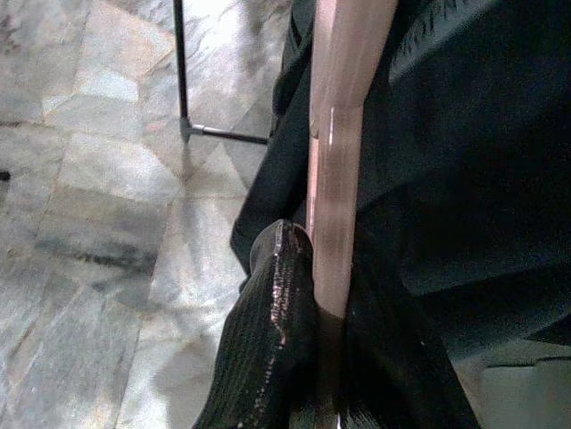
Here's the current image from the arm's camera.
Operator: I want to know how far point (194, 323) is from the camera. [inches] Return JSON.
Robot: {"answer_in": 28.3}
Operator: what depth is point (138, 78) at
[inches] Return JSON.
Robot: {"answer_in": 38.4}
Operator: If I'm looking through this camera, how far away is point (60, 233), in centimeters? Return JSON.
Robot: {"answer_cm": 78.1}
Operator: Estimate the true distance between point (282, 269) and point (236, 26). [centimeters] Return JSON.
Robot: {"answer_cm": 118.1}
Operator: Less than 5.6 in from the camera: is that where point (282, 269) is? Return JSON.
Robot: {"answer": true}
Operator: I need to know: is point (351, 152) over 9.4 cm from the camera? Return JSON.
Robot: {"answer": false}
